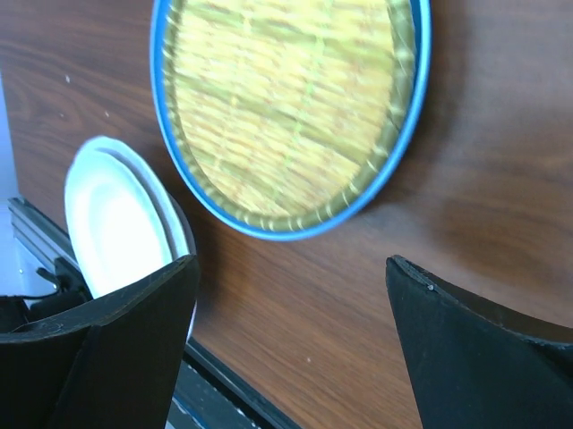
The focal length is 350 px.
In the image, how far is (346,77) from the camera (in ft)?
0.60

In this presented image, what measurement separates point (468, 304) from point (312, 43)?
16.2cm

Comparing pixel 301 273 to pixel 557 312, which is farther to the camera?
pixel 301 273

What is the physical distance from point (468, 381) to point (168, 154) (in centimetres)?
29.6

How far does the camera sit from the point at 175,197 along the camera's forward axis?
0.32 meters

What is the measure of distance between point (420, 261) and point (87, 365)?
0.557ft

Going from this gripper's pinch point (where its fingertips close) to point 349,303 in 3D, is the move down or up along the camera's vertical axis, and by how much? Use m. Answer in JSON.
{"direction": "down", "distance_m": 0.037}

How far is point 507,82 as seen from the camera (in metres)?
0.15

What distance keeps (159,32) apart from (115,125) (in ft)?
0.49

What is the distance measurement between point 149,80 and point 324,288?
0.23 metres

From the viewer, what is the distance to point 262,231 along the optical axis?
0.744 ft

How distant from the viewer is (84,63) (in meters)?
0.37

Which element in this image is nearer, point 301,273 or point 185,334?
point 185,334

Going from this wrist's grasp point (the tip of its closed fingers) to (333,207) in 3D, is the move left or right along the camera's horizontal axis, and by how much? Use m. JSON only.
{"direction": "right", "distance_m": 0.023}

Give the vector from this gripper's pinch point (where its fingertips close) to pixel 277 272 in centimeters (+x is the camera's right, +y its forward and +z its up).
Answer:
(-1.0, 11.7, -2.1)

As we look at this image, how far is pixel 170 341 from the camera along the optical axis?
0.12 m

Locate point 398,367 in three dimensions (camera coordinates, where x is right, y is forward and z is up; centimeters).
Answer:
(6.7, 22.2, -9.4)

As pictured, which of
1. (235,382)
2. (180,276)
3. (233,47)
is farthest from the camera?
(235,382)

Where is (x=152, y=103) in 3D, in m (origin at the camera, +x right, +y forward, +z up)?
(-0.125, 0.311, 0.104)

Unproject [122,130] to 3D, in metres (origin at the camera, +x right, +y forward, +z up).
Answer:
(-0.173, 0.352, 0.091)

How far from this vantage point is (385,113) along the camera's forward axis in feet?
0.56

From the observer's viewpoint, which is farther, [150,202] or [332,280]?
[150,202]

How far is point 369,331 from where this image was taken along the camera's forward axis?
0.23m

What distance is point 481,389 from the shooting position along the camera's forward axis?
7.5 cm

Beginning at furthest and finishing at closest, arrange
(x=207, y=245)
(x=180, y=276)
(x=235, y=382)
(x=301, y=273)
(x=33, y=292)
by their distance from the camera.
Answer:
1. (x=33, y=292)
2. (x=235, y=382)
3. (x=207, y=245)
4. (x=301, y=273)
5. (x=180, y=276)

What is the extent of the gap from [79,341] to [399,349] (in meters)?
0.19

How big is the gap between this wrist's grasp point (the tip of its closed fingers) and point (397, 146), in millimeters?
75
